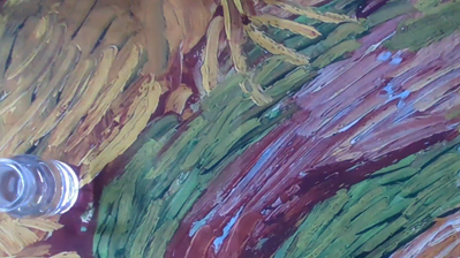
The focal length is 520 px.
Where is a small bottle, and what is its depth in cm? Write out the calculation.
Position in the image: (27, 186)
Opposite edges: (28, 154), (28, 215)
Apparent span = 215 - 154 = 61 px
Real span ≈ 4.2 cm
Distance = focal length · real span / apparent span = 520 · 4.2 / 61 = 35.8 cm
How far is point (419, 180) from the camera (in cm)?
42.8
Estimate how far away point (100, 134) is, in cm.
42.3
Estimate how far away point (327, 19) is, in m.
0.427
